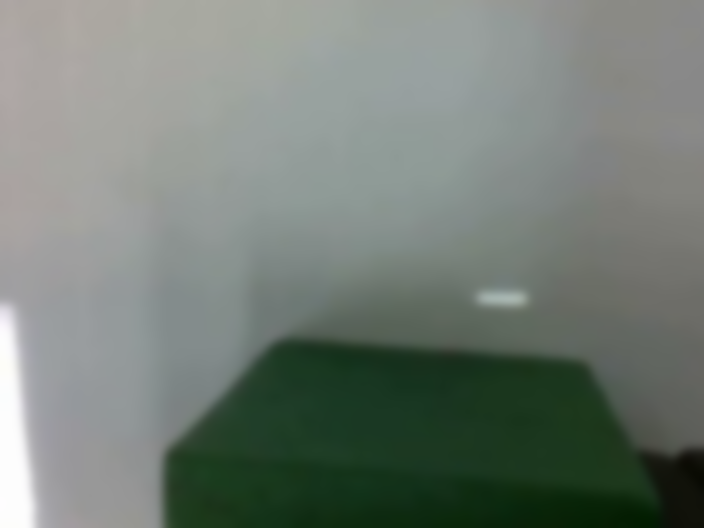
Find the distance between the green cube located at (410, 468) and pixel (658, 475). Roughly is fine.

Approximately 4 cm.

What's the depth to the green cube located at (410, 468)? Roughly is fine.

Approximately 8 cm.

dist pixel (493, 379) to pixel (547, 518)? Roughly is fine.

Approximately 3 cm.

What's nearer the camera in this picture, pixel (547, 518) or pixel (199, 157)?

Pixel (547, 518).

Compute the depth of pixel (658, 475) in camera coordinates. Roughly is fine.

Approximately 10 cm.

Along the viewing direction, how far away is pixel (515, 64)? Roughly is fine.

Approximately 12 cm.

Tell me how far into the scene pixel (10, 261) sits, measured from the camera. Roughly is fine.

Approximately 14 cm.

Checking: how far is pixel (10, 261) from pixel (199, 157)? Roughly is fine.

Approximately 4 cm.

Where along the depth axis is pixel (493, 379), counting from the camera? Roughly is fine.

Approximately 11 cm.

